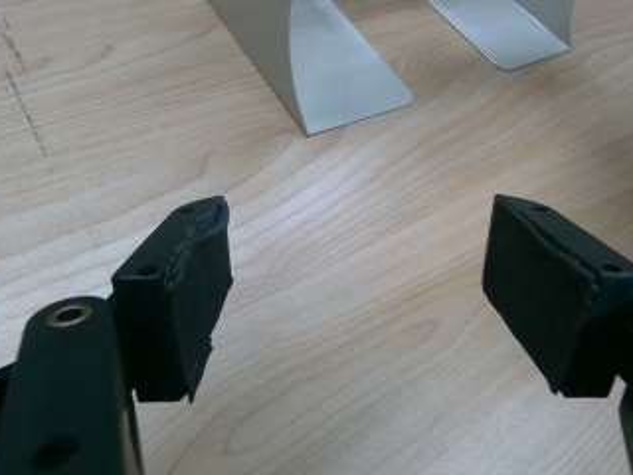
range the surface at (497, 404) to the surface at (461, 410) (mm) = 17
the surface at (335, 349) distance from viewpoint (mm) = 184
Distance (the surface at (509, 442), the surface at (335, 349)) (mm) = 82
